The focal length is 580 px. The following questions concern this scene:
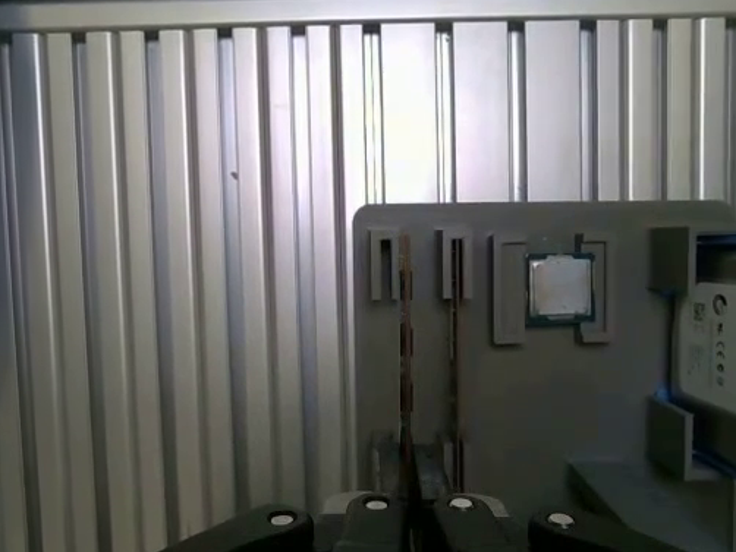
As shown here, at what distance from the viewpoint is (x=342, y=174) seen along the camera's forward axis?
1.034 ft

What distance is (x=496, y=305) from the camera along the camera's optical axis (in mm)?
302

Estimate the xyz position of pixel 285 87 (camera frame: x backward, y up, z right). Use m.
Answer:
(-0.313, 0.102, -0.045)

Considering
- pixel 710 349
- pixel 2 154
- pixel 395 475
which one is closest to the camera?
pixel 395 475

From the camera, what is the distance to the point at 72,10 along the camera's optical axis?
0.311 metres

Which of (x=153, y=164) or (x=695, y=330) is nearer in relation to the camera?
(x=695, y=330)

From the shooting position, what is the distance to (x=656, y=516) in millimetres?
252

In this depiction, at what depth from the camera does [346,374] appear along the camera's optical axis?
1.047 feet

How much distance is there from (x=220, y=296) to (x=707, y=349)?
0.817ft

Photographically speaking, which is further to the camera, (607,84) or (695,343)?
(607,84)

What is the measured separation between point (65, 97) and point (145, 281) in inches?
4.30

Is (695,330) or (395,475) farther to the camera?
(695,330)

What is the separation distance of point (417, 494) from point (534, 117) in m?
0.239

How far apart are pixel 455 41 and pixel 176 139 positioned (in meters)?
0.160

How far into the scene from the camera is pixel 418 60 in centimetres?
31.3

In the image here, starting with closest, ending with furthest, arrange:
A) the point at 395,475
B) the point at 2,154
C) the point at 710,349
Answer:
the point at 395,475
the point at 710,349
the point at 2,154

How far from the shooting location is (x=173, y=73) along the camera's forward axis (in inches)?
12.31

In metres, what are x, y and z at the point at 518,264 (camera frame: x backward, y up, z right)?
(-0.302, 0.006, 0.078)

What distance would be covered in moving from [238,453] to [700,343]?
24.8 centimetres

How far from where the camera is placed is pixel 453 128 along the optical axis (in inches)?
12.39

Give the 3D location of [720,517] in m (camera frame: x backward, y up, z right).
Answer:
(-0.323, -0.137, 0.199)

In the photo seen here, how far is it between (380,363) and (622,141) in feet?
0.586

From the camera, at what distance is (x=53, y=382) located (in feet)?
1.045
